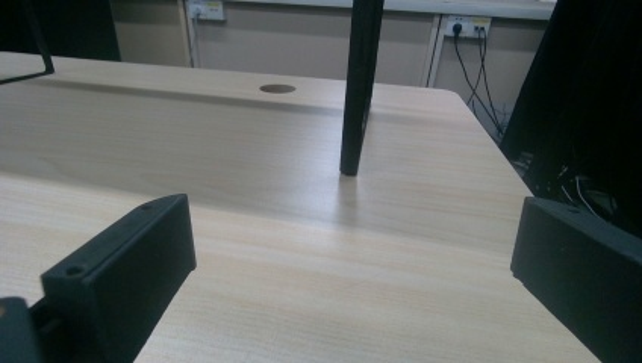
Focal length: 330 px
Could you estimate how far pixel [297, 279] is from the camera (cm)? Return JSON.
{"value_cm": 15.5}
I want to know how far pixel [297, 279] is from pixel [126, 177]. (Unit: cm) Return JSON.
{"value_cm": 15.7}
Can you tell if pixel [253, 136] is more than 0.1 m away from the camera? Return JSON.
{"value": true}
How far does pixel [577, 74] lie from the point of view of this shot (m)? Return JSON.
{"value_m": 1.050}
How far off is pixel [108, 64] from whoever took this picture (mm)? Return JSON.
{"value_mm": 558}
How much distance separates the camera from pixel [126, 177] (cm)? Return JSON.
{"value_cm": 23.3}
